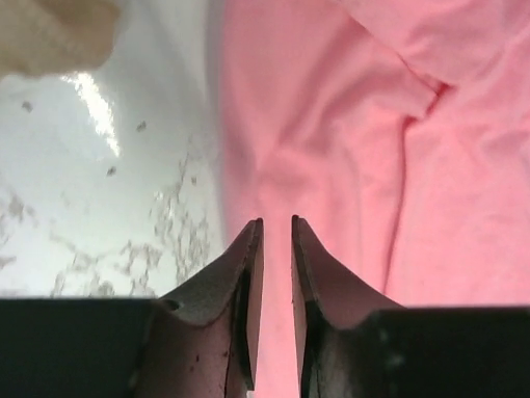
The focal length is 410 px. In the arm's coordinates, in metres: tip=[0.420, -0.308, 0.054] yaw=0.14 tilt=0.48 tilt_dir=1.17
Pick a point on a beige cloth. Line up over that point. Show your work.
Beige cloth: at (21, 14)
Spot straight below the gripper: (254, 180)
Offset right in the picture: about -0.063 m
Offset up in the picture: about 0.076 m
Picture right, in the arm's axes = (cos(yaw), sin(yaw)) = (cos(0.14), sin(0.14)) = (0.990, 0.140)
Picture up, in the arm's axes = (-sin(yaw), cos(yaw)) = (-0.140, 0.990)
Move = offset right * picture right + offset up * picture up = -0.063 * (0.990, 0.140) + 0.076 * (-0.140, 0.990) = (-0.073, 0.066) m
New position = tip + move = (0.420, -0.308) + (-0.073, 0.066) = (0.347, -0.242) m
Length of the move = sqrt((-0.073)^2 + 0.066^2) = 0.098 m
Lined up before moving (within 0.02 m)? 0.098 >= 0.02, so no
